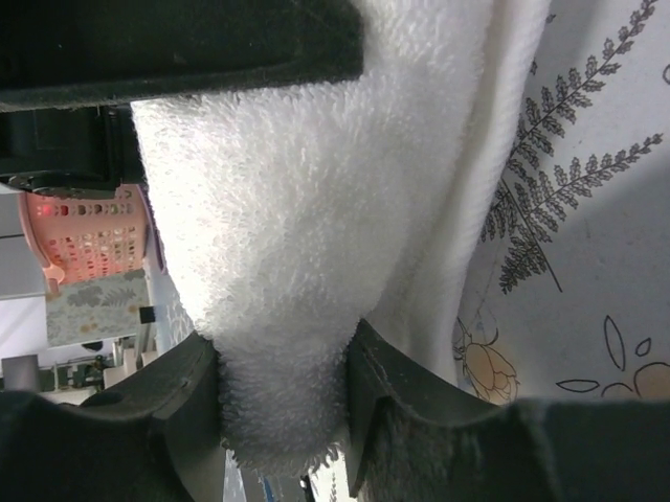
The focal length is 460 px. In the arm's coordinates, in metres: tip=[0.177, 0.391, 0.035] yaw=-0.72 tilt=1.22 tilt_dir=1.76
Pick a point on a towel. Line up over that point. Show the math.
Towel: pixel (318, 180)
Going straight down, the gripper lands at: (389, 291)
Offset right in the image: about 0.041 m (as if seen from straight overhead; perspective puts the point's pixel left of the landing spot)
Offset up in the image: about 0.046 m
Image right, in the arm's axes = (cos(yaw), sin(yaw)) = (cos(-0.72), sin(-0.72)) = (0.752, -0.659)
Image up, in the arm's axes = (-sin(yaw), cos(yaw)) = (0.659, 0.752)
Move = offset right * image right + offset up * image up = 0.041 * (0.752, -0.659) + 0.046 * (0.659, 0.752) = (0.061, 0.008) m
Goal = tip + move = (0.177, 0.391) + (0.061, 0.008) = (0.238, 0.399) m
Distance to move = sqrt(0.061^2 + 0.008^2) = 0.062 m
Lined up before moving (within 0.02 m)? 0.062 >= 0.02, so no
